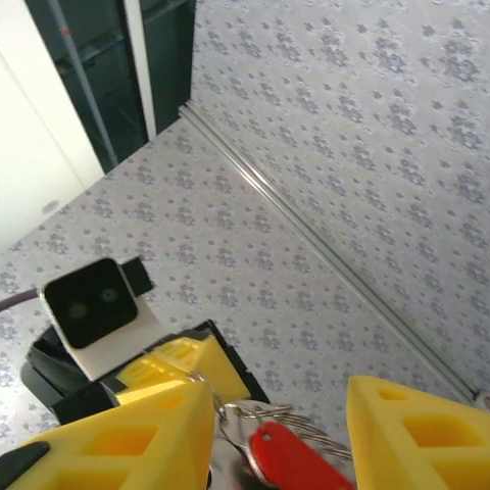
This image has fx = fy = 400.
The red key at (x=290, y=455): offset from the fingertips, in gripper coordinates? right by 0.2 in, then down by 2.0 in, then forward by 0.9 in
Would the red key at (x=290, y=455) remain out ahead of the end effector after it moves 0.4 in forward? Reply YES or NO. YES
